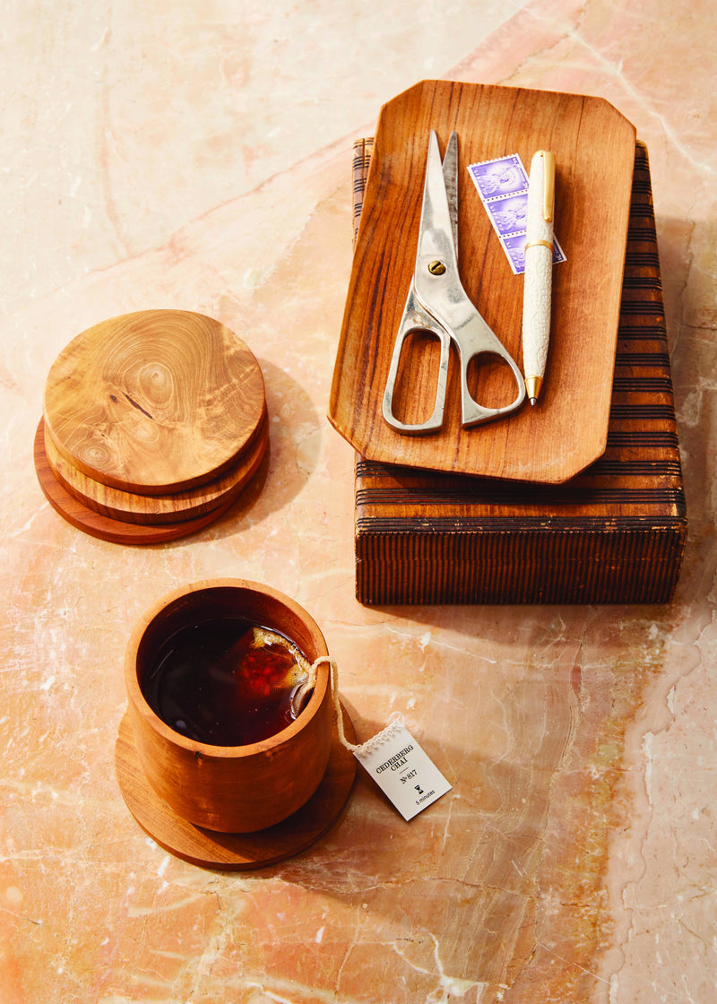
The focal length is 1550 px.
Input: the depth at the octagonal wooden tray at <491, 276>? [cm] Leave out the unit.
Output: 84.1
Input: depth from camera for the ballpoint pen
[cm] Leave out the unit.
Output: 82.1
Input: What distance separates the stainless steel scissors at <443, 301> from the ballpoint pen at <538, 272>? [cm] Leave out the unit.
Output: 5.3
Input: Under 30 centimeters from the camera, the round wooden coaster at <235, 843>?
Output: No
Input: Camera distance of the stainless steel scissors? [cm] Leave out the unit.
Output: 81.5
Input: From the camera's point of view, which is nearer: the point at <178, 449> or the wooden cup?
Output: wooden cup
